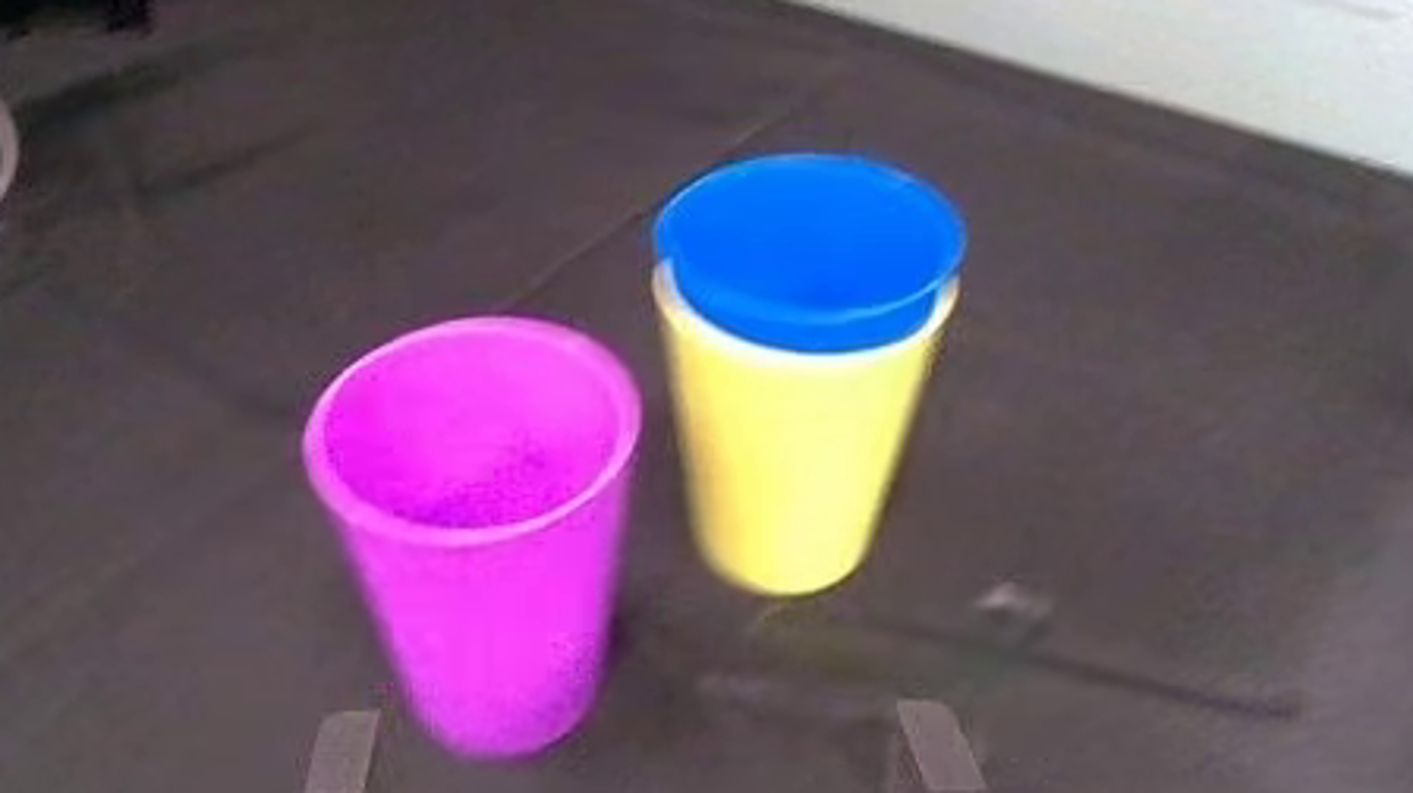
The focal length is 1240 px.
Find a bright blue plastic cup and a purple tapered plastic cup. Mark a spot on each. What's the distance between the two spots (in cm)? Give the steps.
Bright blue plastic cup: at (810, 259), depth ≈ 30.3 cm
Purple tapered plastic cup: at (479, 536), depth ≈ 21.9 cm
Difference in the image plane ≈ 9.3 cm
Depth difference = 30.3 - 21.9 = 8.4 cm
Total distance = √(difference in the image plane² + depth difference²) = √(9.3² + 8.4²) = 12.5 cm
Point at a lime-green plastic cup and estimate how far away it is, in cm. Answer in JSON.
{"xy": [791, 454], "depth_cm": 27.0}
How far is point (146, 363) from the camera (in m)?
0.40
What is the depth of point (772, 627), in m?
0.30
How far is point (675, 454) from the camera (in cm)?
35.1
